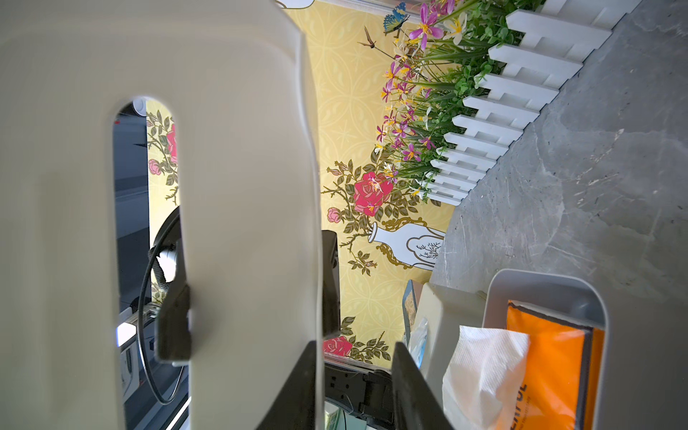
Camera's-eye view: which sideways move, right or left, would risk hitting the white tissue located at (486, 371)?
right

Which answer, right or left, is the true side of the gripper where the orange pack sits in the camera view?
right

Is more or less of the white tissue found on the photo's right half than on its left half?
more

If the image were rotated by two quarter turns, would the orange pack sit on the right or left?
left

